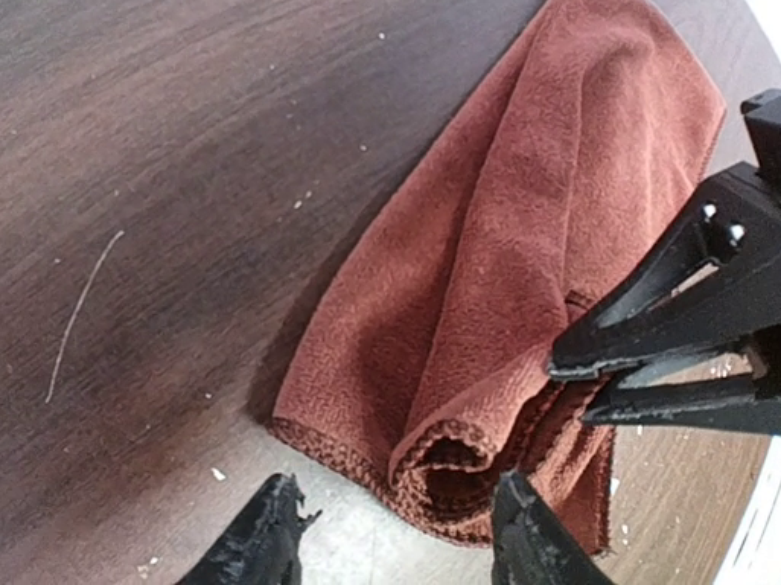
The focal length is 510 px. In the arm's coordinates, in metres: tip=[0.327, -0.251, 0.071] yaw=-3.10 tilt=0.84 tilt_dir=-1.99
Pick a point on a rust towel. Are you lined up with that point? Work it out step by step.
Rust towel: at (419, 393)
Going straight down, the gripper lands at: (315, 465)
Error right in the image ~ 0.034 m
Error up in the image ~ 0.022 m
Image right, in the arm's axes = (cos(yaw), sin(yaw)) = (cos(-3.10), sin(-3.10)) = (-0.999, -0.042)
Image up, in the arm's axes = (-sin(yaw), cos(yaw)) = (0.042, -0.999)
Move = error right * image right + error up * image up = 0.034 * (-0.999, -0.042) + 0.022 * (0.042, -0.999) = (-0.033, -0.023) m
Goal = tip + move = (0.327, -0.251) + (-0.033, -0.023) = (0.294, -0.274) m
Distance to move = sqrt((-0.033)**2 + (-0.023)**2) = 0.040 m
Lined up (within 0.02 m)? 0.040 >= 0.02, so no
